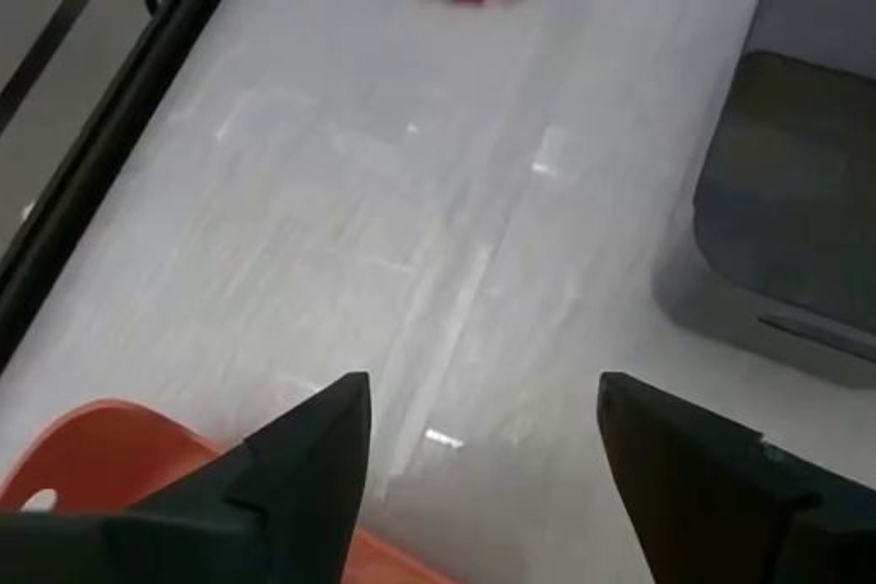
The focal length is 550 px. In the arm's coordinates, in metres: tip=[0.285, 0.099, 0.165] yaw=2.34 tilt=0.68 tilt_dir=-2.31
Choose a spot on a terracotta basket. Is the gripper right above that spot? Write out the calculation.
Terracotta basket: at (92, 476)
Going straight down, the gripper lands at: (478, 463)
Offset right in the image ≈ -0.167 m
Offset up in the image ≈ -0.008 m
Image right, in the arm's axes = (cos(yaw), sin(yaw)) = (cos(2.34), sin(2.34)) = (-0.696, 0.718)
Image up, in the arm's axes = (-sin(yaw), cos(yaw)) = (-0.718, -0.696)
Move = offset right × image right + offset up × image up = -0.167 × (-0.696, 0.718) + (-0.008) × (-0.718, -0.696) = (0.122, -0.114) m
New position = tip + move = (0.285, 0.099) + (0.122, -0.114) = (0.407, -0.015) m
Length of the move = √(0.122² + (-0.114)²) = 0.167 m
Lined up (within 0.02 m)? 0.167 ≥ 0.02, so no
